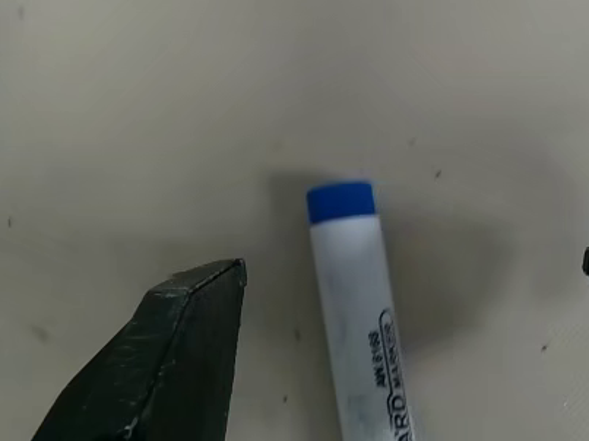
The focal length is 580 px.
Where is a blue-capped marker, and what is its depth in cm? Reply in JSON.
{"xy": [363, 355], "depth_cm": 10.4}
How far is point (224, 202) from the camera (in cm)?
11.8
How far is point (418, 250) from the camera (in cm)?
11.6
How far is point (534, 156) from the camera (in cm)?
11.5
